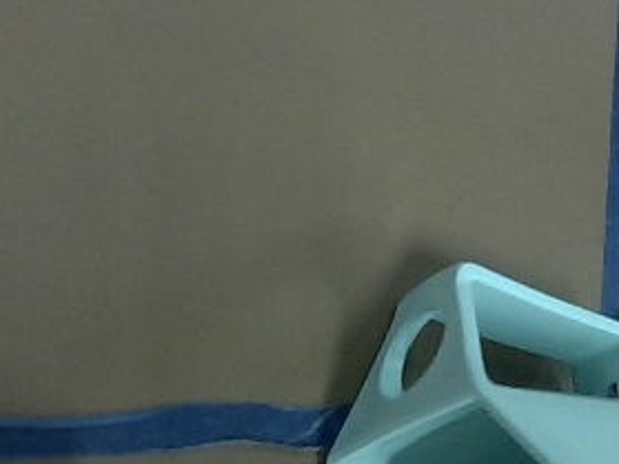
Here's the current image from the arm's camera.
depth from camera for the spot at pixel <129, 54>
Report lengths in m. Answer: Around 0.194 m.
depth from camera for the spot at pixel <125, 276>
Report lengths in m. Answer: Around 0.191 m.
depth from camera for the spot at pixel <276, 389>
Report lengths in m. Answer: Around 0.211 m.
depth from camera for the spot at pixel <502, 129>
Report lengths in m. Answer: Around 0.260 m.
depth from camera for the spot at pixel <431, 85>
Report lengths in m. Answer: Around 0.243 m.
depth from camera for the spot at pixel <489, 325>
Report lengths in m. Answer: Around 0.241 m.
